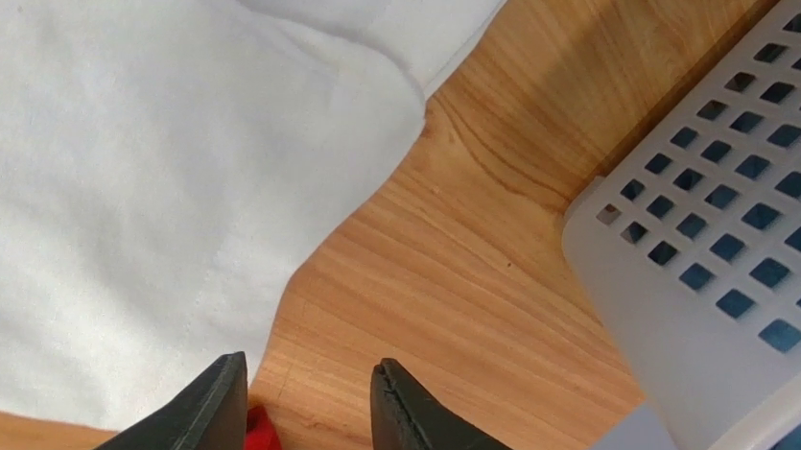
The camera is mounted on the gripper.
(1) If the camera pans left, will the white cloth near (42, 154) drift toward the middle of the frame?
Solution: yes
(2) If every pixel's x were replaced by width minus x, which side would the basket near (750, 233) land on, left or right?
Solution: left
